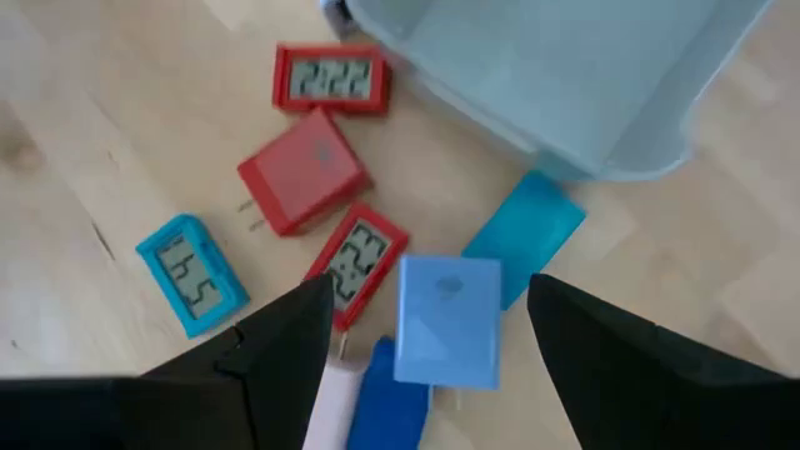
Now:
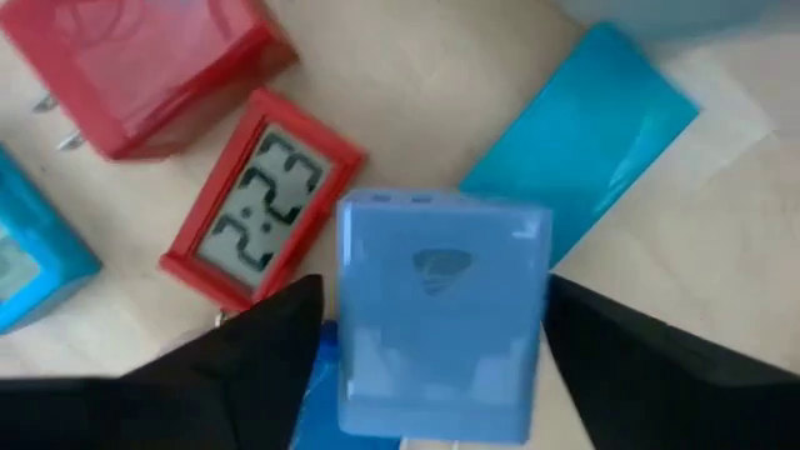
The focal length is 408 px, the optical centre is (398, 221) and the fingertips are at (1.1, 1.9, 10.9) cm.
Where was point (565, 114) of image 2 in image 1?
[515, 216]
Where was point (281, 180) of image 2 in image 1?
[363, 249]
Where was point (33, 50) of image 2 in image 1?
[253, 182]
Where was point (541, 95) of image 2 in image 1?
[502, 206]
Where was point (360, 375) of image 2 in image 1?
[406, 343]
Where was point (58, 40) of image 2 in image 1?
[264, 177]
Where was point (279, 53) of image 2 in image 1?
[366, 183]
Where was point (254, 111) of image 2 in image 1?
[351, 212]
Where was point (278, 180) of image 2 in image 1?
[361, 249]
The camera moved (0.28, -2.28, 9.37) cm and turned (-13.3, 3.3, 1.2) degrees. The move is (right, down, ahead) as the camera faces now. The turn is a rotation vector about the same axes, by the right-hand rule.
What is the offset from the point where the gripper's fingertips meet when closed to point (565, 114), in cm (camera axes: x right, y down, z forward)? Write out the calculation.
Match in image 1: (515, 216)
Lens distortion: small
Without the rotation = (515, 216) rotated by (13.3, -3.3, -1.2) degrees = (492, 118)
Disparity in x = 492 - 565 = -73 px
Pixels from centre = 492 - 398 = 94 px
Depth = (focal length * move right - pixels from centre * move ahead) / disparity = (408 * 0.28 - 94 * 9.37) / (-73) = (114.24 - 880.78) / (-73) = -766.54 / (-73) = 10.5 cm
Right of the camera = (x - centre x) * depth / focal length = (565 - 398) * 10.5 / 408 = 4.3 cm
Down from the camera = (y - centre y) * depth / focal length = (114 - 221) * 10.5 / 408 = -2.8 cm
From the fingertips = (right, down, depth) - fingertips = (4.3, -2.8, 10.5) - (1.1, 1.9, 10.9) = (3.2, -4.7, -0.4) cm
If I closed now, would that point be between the fingertips? no
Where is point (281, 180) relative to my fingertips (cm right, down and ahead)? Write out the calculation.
Match in image 1: (363, 249)
Lens distortion: small
Without the rotation = (363, 249) rotated by (13.3, -3.3, -1.2) degrees = (338, 154)
Disparity in x = 338 - 281 = 57 px
Pixels from centre = 338 - 398 = -60 px
Depth = (focal length * move right - pixels from centre * move ahead) / disparity = (408 * 0.28 - (-60) * 9.37) / 57 = (114.24 - (-562.2)) / 57 = 676.44 / 57 = 11.9 cm
Right of the camera = (x - centre x) * depth / focal length = (281 - 398) * 11.9 / 408 = -3.4 cm
Down from the camera = (y - centre y) * depth / focal length = (180 - 221) * 11.9 / 408 = -1.2 cm
From the fingertips = (right, down, depth) - fingertips = (-3.4, -1.2, 11.9) - (1.1, 1.9, 10.9) = (-4.5, -3.1, 1.0) cm
If I closed now, would that point be between the fingertips? no
